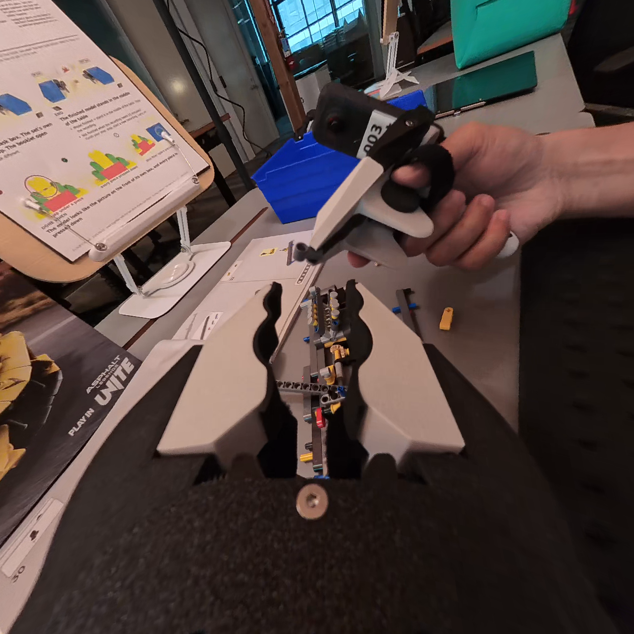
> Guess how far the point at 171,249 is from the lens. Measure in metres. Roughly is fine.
2.49 metres
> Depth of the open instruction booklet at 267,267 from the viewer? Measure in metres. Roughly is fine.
0.43 metres
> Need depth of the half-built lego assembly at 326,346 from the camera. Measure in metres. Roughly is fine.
0.27 metres
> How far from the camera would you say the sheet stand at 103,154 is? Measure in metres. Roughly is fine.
0.39 metres
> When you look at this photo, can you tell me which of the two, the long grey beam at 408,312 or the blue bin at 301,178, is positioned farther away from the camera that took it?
the blue bin
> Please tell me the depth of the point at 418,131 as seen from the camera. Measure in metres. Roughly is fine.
0.16 metres
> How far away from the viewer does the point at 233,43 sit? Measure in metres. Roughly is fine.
4.40 metres
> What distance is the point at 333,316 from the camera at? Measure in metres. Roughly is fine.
0.25 metres
